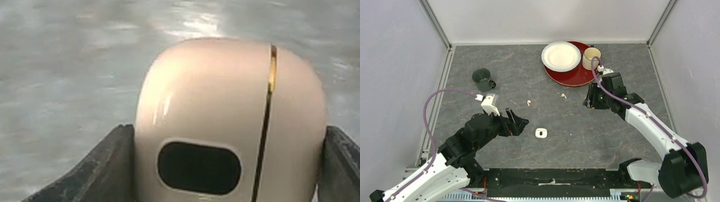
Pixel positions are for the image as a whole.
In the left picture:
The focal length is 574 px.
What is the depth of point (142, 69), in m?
0.278
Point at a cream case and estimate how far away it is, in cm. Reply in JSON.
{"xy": [230, 142], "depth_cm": 12.6}
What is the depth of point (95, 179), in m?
0.106
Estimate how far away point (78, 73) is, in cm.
28.9
